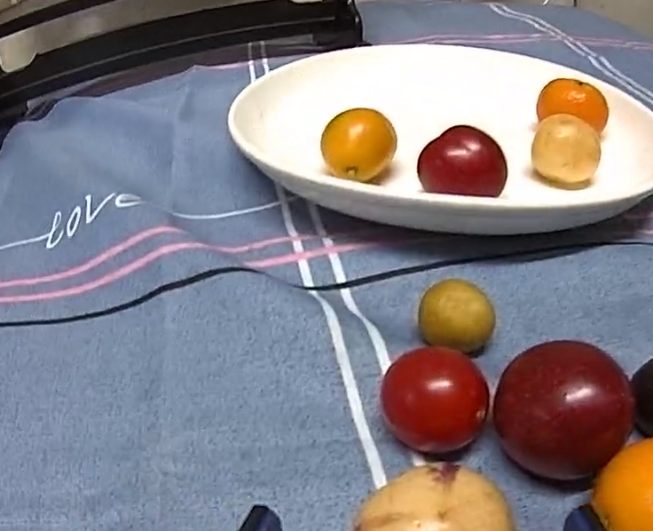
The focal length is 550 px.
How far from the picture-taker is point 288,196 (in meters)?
0.283

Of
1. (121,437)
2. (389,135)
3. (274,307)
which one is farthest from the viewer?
(389,135)

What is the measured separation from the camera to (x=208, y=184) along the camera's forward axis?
0.305 m

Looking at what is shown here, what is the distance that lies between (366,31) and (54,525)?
21.05 inches

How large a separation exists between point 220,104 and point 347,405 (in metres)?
0.297

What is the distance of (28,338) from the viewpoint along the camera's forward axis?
212 mm

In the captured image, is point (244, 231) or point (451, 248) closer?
point (451, 248)

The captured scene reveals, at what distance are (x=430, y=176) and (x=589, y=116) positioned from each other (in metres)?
0.136

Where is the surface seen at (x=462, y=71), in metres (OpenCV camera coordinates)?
(0.096, -0.151, 0.388)

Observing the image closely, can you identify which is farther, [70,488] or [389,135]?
[389,135]

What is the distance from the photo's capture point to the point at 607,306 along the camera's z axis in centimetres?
20.2

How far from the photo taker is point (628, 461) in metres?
0.115

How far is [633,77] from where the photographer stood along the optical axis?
428 mm

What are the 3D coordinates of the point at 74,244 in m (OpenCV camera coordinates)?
(-0.131, -0.016, 0.262)

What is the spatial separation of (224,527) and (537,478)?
9.4 centimetres

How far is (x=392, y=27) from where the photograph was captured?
553 millimetres

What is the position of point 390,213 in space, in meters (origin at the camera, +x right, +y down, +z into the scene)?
(0.026, -0.021, 0.222)

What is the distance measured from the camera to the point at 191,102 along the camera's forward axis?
0.405 meters

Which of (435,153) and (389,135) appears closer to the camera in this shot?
(435,153)

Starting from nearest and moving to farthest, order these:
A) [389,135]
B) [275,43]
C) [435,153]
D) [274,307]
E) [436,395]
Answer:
[436,395] < [274,307] < [435,153] < [389,135] < [275,43]

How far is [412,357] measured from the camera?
157 millimetres

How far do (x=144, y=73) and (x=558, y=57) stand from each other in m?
0.396

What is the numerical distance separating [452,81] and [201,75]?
226 mm
